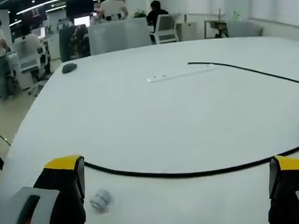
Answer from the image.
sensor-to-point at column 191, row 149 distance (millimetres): 279
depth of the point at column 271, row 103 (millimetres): 344
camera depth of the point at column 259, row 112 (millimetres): 327
